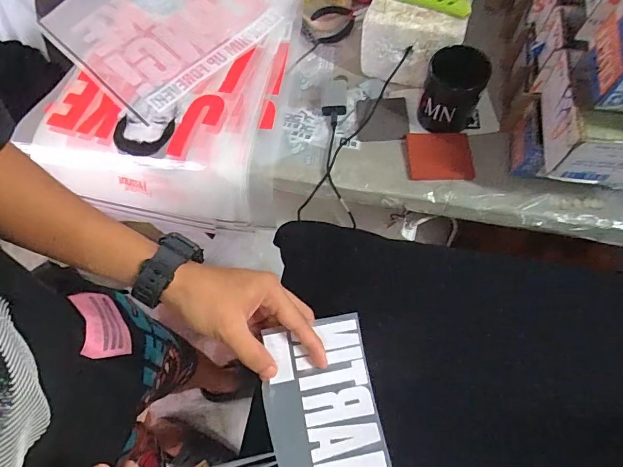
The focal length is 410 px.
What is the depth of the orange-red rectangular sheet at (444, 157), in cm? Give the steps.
Edge pixels: (405, 156), (471, 156)
Actual size: about 9.7 cm
Size in the image = 471 - 405 = 66 px
Distance from the camera = focal length * actual size / size in the image = 410 * 9.7 / 66 = 60.3 cm
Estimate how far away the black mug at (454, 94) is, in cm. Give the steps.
Edge pixels: (466, 45), (443, 133)
Actual size: about 12.9 cm
Size in the image = sqrt((466 - 443)^2 + (133 - 45)^2) = 91 px
Distance from the camera = focal length * actual size / size in the image = 410 * 12.9 / 91 = 58.1 cm
